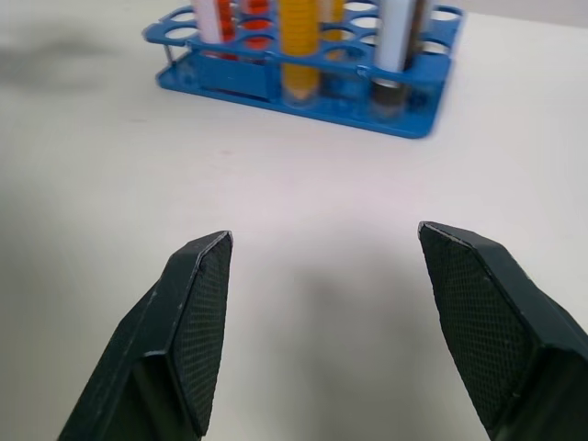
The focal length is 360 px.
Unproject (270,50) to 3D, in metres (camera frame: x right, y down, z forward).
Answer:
(-0.013, -0.122, 0.262)

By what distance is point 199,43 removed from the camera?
27.5 centimetres

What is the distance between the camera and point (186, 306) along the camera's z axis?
6.5 centimetres

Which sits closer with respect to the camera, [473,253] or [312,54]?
[473,253]

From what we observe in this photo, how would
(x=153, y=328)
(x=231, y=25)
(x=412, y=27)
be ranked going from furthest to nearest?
(x=231, y=25), (x=412, y=27), (x=153, y=328)

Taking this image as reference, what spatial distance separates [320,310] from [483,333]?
0.309 ft

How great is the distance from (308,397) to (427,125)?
206 mm

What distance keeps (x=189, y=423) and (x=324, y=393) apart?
0.079 metres

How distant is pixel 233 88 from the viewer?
0.945ft

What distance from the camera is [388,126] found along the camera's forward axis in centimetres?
26.2

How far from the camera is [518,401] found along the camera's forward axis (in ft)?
0.202

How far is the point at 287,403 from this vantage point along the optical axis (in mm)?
133

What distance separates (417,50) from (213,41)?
14.9 centimetres

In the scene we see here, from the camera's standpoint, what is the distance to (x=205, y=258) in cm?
7.7

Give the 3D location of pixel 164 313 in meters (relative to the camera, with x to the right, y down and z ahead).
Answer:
(-0.022, 0.017, 0.063)

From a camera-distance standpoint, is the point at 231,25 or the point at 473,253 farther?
the point at 231,25

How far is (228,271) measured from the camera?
0.094 metres

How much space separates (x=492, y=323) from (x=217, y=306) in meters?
0.056

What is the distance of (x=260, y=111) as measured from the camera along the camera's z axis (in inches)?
11.52

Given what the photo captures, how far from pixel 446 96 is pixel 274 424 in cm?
27.5

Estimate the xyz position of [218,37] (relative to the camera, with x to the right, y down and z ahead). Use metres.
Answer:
(-0.053, -0.138, 0.275)

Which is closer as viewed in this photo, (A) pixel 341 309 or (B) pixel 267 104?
(A) pixel 341 309

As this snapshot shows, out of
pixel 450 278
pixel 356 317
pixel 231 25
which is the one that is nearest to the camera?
pixel 450 278
